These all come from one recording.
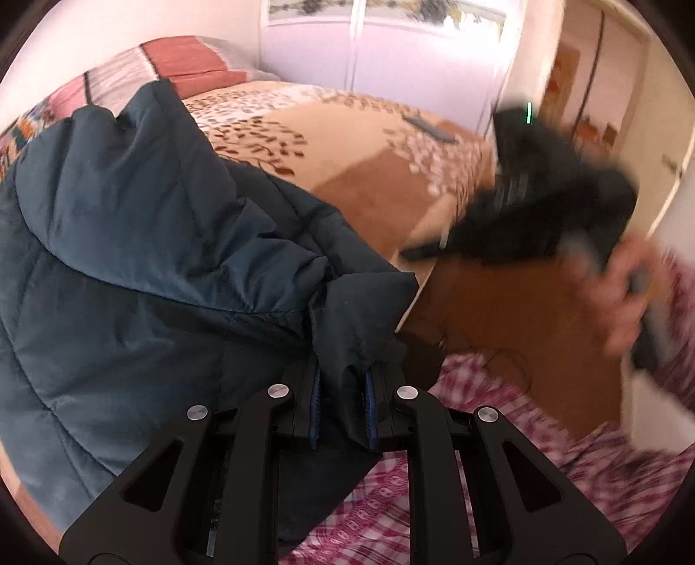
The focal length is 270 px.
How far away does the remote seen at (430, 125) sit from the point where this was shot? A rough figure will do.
65cm
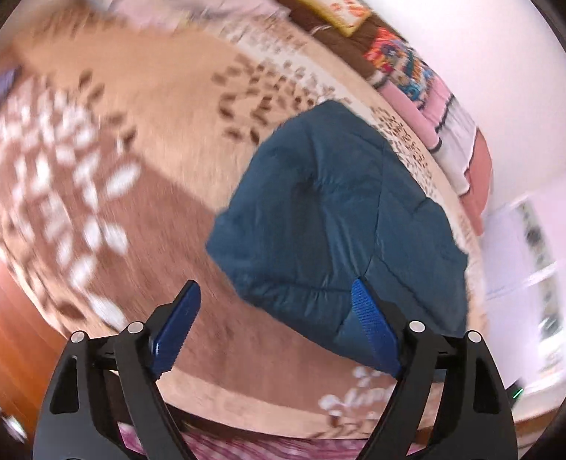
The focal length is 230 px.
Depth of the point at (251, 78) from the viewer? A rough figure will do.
32cm
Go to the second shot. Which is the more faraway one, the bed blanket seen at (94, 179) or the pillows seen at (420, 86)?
the pillows
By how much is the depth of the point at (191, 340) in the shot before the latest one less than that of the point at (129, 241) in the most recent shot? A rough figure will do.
2cm
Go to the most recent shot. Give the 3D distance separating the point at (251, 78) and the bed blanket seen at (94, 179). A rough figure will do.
29cm
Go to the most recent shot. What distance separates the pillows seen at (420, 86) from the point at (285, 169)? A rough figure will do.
108cm
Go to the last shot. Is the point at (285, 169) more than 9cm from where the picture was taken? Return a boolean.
true
